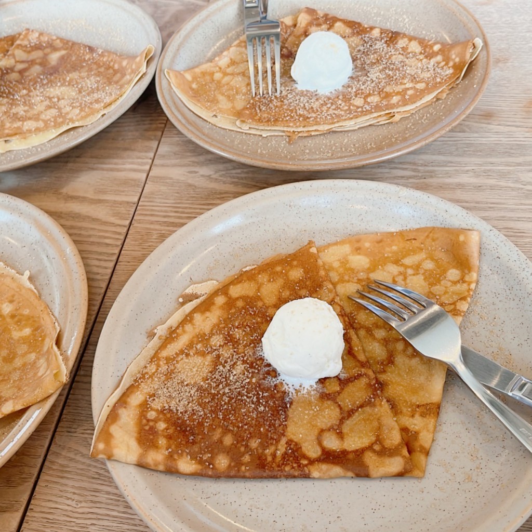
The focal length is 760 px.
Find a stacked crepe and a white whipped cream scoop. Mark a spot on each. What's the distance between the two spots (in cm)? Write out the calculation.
Stacked crepe: at (248, 398), depth: about 41.4 cm
White whipped cream scoop: at (305, 341), depth: about 40.2 cm
Offset across the image: about 4.4 cm
Depth offset = 41.4 - 40.2 = 1.2 cm
Straight-line distance = sqrt(offset across the image^2 + depth offset^2) = sqrt(4.4^2 + 1.2^2) = 4.6 cm
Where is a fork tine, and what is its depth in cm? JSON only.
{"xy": [278, 61], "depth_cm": 57.0}
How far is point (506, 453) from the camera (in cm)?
38.4
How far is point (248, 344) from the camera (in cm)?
43.2
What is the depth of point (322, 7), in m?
0.636
